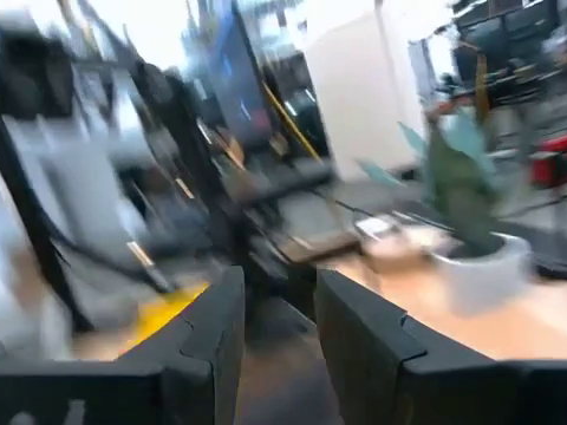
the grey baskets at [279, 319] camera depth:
22.4 inches
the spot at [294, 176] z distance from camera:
43.8 inches
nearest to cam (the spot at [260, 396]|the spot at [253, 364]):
the spot at [260, 396]
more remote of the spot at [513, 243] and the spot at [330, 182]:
the spot at [330, 182]
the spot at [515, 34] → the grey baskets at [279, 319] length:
172.8 inches
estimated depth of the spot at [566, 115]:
158.4 inches
